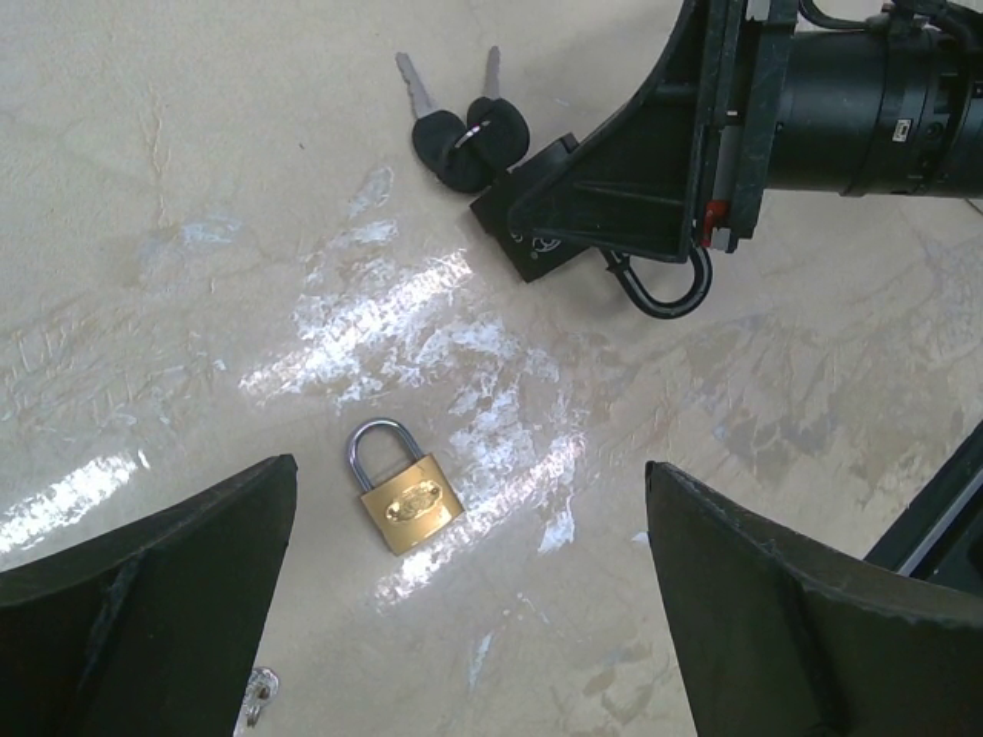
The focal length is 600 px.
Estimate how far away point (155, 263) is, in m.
0.248
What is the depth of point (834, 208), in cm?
38.5
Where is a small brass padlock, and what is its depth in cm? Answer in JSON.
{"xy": [410, 505], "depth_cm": 26.1}
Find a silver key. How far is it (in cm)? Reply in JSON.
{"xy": [421, 100], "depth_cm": 29.5}
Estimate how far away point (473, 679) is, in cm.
27.4
